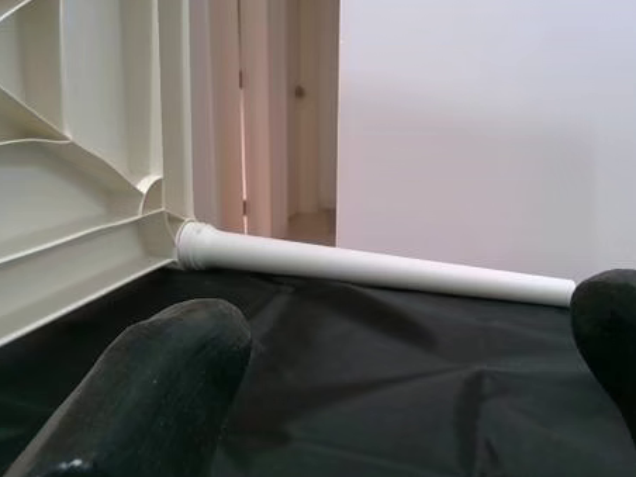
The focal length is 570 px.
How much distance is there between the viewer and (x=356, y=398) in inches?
13.80

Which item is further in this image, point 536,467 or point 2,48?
point 2,48

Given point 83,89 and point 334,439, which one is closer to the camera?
point 334,439

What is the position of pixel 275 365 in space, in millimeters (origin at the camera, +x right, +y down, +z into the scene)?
(-29, 89, 398)

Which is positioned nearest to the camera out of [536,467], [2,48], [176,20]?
[536,467]

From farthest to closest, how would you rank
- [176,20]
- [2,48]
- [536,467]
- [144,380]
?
[176,20] > [2,48] > [536,467] > [144,380]

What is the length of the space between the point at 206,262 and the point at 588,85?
42.3cm

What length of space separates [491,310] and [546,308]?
5.3 cm

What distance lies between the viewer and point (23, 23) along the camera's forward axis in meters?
0.37

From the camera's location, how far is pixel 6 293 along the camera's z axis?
1.312ft

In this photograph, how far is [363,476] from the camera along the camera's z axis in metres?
0.27

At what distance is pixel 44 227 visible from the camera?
1.390ft

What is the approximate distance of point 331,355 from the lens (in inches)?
16.41

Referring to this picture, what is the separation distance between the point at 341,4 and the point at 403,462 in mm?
499

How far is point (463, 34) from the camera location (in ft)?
1.95

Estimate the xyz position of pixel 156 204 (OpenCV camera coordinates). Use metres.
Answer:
(-0.136, -0.028, 0.498)

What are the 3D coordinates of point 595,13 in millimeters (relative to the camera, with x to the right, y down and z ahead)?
(278, -225, 554)

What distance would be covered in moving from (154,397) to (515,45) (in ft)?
1.97

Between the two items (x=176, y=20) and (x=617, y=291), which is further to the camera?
(x=176, y=20)

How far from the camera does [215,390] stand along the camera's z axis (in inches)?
3.34

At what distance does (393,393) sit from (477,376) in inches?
2.70

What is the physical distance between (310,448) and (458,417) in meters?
0.09

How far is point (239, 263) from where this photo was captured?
1.810 feet
